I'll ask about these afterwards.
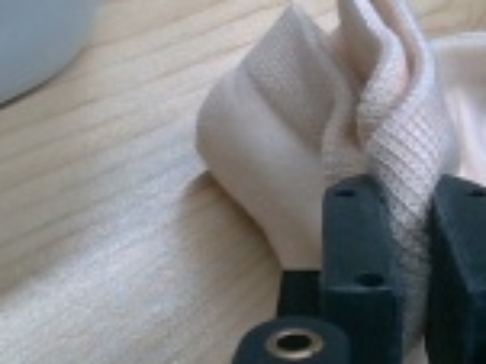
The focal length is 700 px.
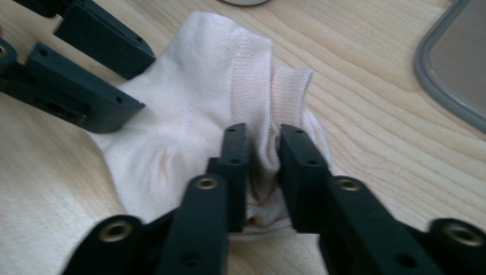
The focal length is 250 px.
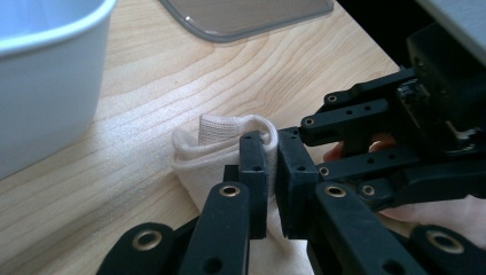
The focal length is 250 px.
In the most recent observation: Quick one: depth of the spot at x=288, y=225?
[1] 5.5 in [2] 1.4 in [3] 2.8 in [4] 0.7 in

[3] 2.8 in

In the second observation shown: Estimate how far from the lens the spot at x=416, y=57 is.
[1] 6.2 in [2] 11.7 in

[1] 6.2 in

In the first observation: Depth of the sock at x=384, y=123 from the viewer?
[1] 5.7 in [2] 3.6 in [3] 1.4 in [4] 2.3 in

[2] 3.6 in

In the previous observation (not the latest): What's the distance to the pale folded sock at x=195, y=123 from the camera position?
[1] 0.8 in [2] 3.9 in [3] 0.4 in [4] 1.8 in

[2] 3.9 in

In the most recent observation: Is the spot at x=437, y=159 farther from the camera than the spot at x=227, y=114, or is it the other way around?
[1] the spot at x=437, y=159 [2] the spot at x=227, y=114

[2] the spot at x=227, y=114

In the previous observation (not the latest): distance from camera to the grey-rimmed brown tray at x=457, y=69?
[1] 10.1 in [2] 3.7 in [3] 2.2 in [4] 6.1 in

[4] 6.1 in

